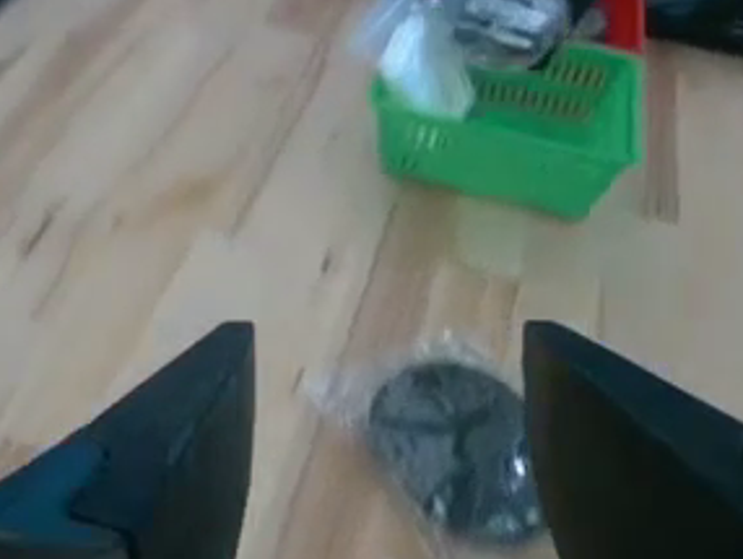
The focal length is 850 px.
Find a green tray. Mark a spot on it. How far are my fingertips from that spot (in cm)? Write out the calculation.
Where the fingertips would meet: pixel (402, 361), depth ≈ 11.0 cm
Green tray: pixel (541, 149), depth ≈ 46.0 cm
Forward = object depth - fingertip depth = 46.0 - 11.0 = 35.0 cm
Right of the fingertips ≈ 10.8 cm
Down from the fingertips ≈ -5.4 cm
Total distance = sqrt(forward^2 + right^2 + down^2) = sqrt(35.0^2 + 10.8^2 + (-5.4)^2) = 37.0 cm
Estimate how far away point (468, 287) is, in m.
0.45
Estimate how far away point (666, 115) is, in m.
0.58
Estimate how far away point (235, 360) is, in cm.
9.1
